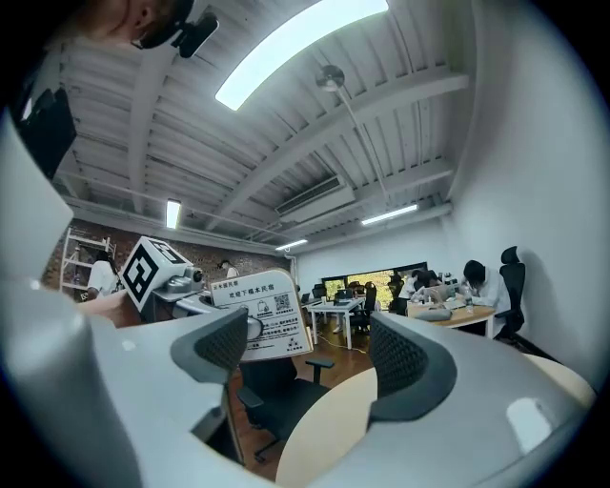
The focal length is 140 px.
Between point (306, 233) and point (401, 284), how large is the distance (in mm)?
3286

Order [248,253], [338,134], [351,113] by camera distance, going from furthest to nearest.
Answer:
1. [248,253]
2. [338,134]
3. [351,113]

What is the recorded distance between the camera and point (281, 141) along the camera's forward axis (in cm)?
157.3

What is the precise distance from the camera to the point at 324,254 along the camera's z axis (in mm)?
4933

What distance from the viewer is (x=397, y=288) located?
10.501 ft

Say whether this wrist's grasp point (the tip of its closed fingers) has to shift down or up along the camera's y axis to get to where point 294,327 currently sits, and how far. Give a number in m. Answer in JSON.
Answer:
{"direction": "down", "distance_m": 0.051}

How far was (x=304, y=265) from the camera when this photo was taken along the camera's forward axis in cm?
538.9

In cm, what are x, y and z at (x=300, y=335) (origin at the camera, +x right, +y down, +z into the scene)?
(-0.8, 11.6, 16.1)

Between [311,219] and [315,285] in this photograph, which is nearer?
[311,219]

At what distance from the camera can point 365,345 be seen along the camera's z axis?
2028 mm

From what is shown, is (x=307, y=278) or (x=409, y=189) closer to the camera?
(x=409, y=189)

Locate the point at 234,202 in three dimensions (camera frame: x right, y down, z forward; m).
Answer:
(-1.237, -0.694, 2.269)

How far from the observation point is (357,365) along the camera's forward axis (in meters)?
1.492

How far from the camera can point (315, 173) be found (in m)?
2.215

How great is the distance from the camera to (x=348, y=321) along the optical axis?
2.126 meters

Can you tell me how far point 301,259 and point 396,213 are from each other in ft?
12.432

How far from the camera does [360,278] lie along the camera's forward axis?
4189mm

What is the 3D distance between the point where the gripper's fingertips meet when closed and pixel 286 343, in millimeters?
89

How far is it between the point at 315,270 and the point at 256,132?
4.427m

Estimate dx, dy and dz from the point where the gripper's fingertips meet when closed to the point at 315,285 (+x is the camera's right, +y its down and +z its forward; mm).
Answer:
(298, 1377, 4628)

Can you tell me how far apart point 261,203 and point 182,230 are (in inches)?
82.96

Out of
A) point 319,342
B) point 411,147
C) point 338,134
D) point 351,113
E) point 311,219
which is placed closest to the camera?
point 351,113

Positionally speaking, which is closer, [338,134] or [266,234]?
[338,134]

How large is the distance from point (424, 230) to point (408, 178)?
1921mm

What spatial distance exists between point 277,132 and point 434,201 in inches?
149.35

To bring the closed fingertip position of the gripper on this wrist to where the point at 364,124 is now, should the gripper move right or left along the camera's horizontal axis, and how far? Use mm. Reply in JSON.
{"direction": "right", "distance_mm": 697}

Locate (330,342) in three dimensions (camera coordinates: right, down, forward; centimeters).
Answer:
(43.3, 188.4, 239.4)
